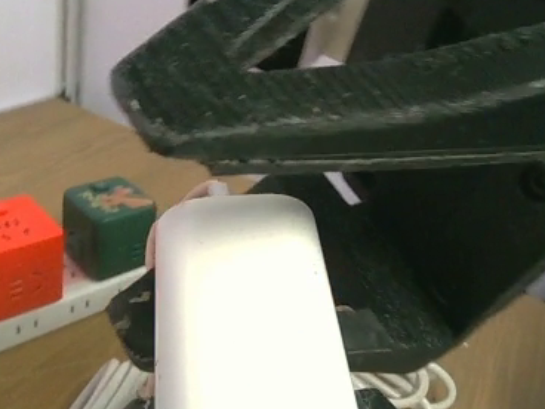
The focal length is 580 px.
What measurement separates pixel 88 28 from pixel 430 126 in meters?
0.836

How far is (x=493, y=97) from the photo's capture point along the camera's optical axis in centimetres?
7.2

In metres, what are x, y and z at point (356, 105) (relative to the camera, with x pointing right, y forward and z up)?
(0.010, 0.071, 0.012)

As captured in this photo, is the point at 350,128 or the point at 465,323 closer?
the point at 350,128

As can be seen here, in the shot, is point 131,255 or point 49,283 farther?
point 131,255

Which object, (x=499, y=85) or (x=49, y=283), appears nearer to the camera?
(x=499, y=85)

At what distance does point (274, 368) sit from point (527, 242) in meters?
0.061

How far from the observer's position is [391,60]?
0.246 ft

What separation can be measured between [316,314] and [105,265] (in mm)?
380

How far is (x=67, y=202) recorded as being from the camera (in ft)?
1.436

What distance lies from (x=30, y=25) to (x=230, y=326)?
79.7cm

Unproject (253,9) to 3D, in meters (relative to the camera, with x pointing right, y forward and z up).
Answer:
(-0.002, 0.078, 0.026)

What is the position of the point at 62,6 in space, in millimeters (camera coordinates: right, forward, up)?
(-290, 803, 274)

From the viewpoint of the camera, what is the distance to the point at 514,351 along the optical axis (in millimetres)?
529

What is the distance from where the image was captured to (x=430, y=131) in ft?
0.239

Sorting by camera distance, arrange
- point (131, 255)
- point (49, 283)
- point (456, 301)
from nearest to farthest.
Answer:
1. point (456, 301)
2. point (49, 283)
3. point (131, 255)

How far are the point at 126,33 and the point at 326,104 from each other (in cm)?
78.7

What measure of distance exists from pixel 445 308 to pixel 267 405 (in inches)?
2.89

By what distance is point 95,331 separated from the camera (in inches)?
17.32

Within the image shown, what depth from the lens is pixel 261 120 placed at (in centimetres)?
6.9

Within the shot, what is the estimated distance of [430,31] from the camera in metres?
0.112

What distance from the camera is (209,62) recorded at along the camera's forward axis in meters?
0.072

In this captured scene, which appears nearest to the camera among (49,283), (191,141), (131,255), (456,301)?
(191,141)
